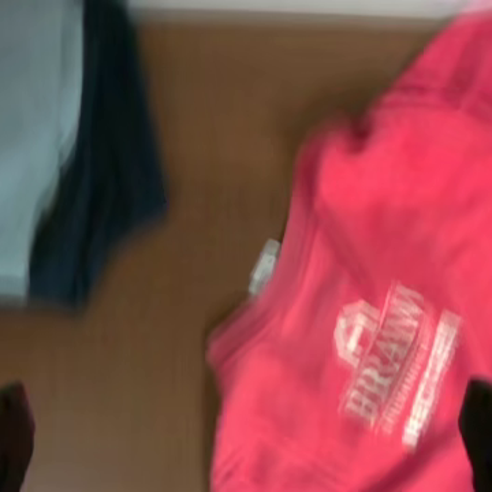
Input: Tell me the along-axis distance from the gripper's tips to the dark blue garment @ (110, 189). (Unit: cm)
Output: 26 cm
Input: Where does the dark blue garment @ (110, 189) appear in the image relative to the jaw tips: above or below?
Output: above
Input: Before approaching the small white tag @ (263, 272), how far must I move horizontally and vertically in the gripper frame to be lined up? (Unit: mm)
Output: right: 11 mm, down: 105 mm
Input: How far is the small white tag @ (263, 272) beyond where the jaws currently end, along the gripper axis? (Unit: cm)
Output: 24 cm
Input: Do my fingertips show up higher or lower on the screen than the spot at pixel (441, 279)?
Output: lower
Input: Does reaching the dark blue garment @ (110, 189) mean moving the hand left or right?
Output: left
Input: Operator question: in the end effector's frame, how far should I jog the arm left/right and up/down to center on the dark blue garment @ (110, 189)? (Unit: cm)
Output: left: 11 cm, down: 4 cm
